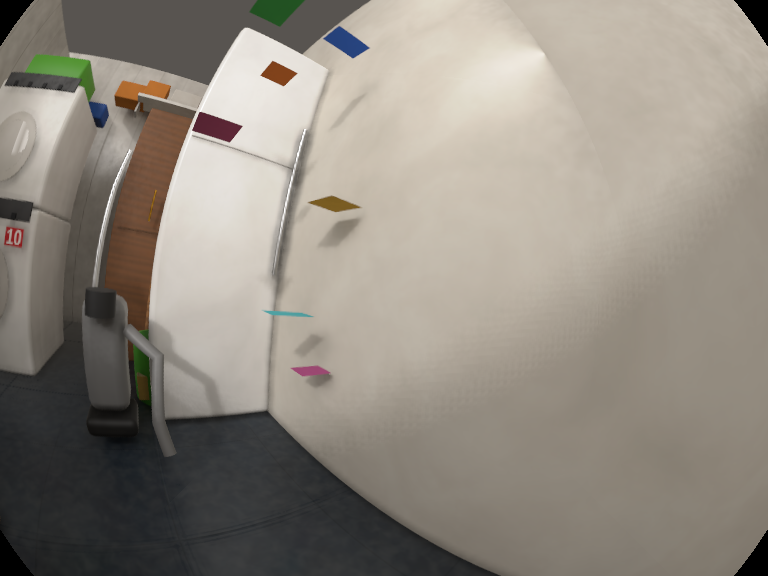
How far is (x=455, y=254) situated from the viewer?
0.624m

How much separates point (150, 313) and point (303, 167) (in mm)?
958

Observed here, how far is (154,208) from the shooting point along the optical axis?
127.0cm

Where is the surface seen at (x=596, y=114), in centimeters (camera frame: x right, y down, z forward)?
(47.3, -38.6, 38.9)

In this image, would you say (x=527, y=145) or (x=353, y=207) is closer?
(x=527, y=145)

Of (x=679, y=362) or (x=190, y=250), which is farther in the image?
(x=190, y=250)

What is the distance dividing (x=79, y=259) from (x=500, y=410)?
3.175 metres

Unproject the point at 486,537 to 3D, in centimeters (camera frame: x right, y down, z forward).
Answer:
(25.7, 62.4, 44.6)

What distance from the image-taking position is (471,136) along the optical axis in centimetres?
61.3

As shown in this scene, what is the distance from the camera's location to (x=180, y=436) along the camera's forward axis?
2.542 ft

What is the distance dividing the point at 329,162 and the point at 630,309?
3.682 ft

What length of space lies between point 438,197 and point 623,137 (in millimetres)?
489

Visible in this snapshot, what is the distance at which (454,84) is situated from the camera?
656mm

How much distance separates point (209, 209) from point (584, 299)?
125.9 cm

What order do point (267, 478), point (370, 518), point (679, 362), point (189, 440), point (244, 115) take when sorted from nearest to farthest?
point (679, 362) → point (370, 518) → point (267, 478) → point (189, 440) → point (244, 115)

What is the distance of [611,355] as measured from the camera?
36.9 cm

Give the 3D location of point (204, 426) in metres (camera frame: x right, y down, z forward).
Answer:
(-0.788, 0.608, 0.912)

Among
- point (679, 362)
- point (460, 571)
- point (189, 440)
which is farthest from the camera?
point (189, 440)

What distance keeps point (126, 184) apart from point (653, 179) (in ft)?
7.646

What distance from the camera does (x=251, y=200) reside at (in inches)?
42.04

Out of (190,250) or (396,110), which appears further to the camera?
(190,250)

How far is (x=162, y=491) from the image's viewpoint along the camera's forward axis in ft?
1.530

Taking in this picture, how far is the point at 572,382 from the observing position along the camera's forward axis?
16.29 inches
